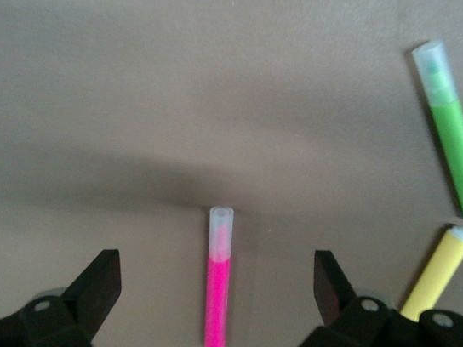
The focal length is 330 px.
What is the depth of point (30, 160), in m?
0.214
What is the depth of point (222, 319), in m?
0.258
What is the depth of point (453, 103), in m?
0.189
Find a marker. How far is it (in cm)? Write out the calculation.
Position in the image: (217, 295)
Opposite edges: (207, 276), (229, 277)
Span in the image = sqrt((229 - 207)^2 + (277 - 276)^2) = 22 px
Actual span ≈ 1.6 cm
Distance from the camera = focal length * actual span / span in the image = 330 * 1.6 / 22 = 24.0 cm
